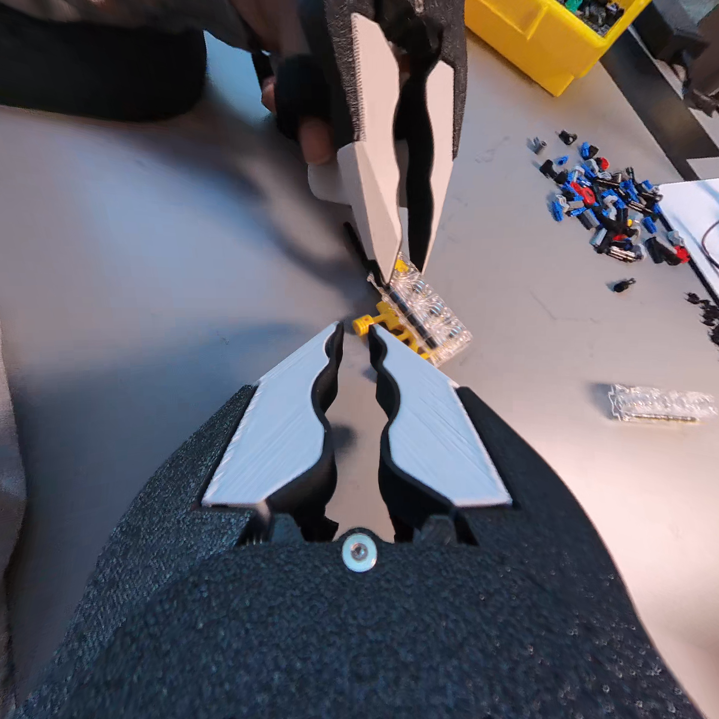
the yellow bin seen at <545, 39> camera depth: 0.277 meters
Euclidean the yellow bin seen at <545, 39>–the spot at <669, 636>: 0.460 meters
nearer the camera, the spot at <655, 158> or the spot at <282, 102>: the spot at <282, 102>
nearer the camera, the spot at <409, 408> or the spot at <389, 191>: the spot at <409, 408>
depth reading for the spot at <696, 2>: 2.683 meters
